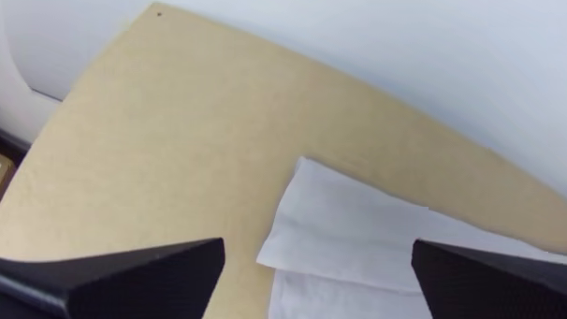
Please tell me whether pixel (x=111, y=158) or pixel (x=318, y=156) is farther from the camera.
pixel (x=318, y=156)
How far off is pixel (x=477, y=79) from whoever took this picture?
roughly 40.5 centimeters
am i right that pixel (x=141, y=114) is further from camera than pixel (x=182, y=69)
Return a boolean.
false
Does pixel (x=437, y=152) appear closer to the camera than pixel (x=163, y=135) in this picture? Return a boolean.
false
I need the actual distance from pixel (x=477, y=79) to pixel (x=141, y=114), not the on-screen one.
roughly 44.7 centimeters
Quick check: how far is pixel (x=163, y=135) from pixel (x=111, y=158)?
roughly 5.7 centimeters
